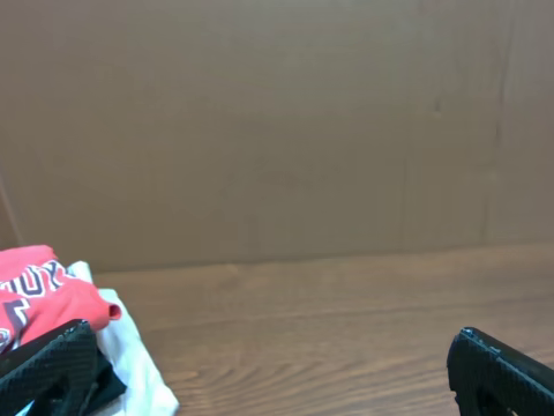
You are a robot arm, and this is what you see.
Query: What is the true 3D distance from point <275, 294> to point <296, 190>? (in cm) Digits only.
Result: 17.3
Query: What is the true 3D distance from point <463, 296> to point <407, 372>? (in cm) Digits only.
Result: 18.0
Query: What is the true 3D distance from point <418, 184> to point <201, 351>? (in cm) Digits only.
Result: 42.5
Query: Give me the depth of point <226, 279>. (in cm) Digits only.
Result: 61.4
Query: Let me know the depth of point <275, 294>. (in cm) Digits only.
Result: 56.1
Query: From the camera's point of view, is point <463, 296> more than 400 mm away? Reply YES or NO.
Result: YES
